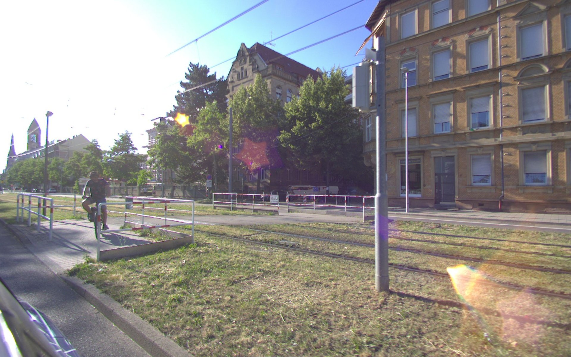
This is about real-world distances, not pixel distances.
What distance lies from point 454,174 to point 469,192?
1.46 metres

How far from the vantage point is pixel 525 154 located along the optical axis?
17.7m

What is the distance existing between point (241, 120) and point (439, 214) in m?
22.9

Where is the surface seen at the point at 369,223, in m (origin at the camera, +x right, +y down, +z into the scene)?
(3.36, 1.71, 11.31)

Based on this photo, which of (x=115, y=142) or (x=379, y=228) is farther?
(x=115, y=142)

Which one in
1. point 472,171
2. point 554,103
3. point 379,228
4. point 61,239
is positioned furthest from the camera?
point 472,171

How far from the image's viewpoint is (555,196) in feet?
54.4

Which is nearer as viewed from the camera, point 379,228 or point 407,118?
point 379,228

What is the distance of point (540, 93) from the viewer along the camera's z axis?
1725 cm

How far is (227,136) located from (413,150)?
19997mm

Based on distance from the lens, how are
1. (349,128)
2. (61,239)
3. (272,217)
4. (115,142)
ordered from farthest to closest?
(115,142), (349,128), (272,217), (61,239)

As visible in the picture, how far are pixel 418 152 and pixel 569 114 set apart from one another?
8103 mm

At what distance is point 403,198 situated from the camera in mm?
22395

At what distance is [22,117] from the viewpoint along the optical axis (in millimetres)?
19003

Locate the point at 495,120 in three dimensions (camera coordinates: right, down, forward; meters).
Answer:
(13.48, -3.50, 18.62)

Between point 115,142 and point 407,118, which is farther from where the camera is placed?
point 115,142

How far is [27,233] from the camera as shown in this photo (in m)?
8.77

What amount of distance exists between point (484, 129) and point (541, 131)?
2.74 meters

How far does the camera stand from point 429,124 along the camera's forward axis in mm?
21289

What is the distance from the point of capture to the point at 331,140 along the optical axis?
2659 centimetres

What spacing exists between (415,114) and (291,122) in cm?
1200

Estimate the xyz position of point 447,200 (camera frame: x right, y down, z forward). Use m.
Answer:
(11.55, 1.53, 20.56)

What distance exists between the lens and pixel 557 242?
7349mm
